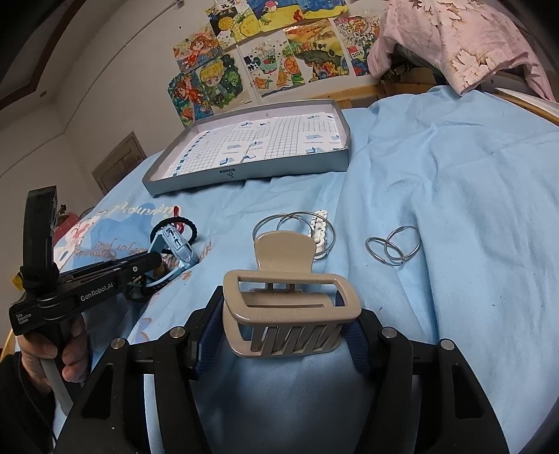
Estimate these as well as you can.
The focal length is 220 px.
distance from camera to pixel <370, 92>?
87.1 centimeters
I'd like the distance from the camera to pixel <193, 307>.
11.4 centimeters
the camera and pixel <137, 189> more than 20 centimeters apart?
yes
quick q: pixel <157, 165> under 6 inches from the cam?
no
